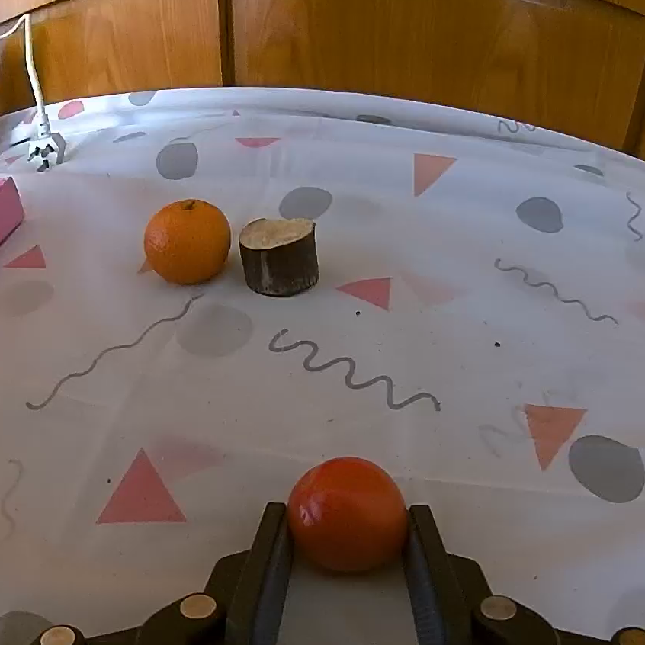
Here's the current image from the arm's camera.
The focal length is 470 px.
In a y-up frame laid over the photo, is the y component of the offset vector from the cut stub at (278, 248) toward the tomato at (346, 506) negative or positive?
[A] negative
[B] positive
-> [A]
Stretching a string straight from the camera to each, which of the cut stub or the tomato at (346, 506) needs less string?
[A] the tomato
[B] the cut stub
-> [A]
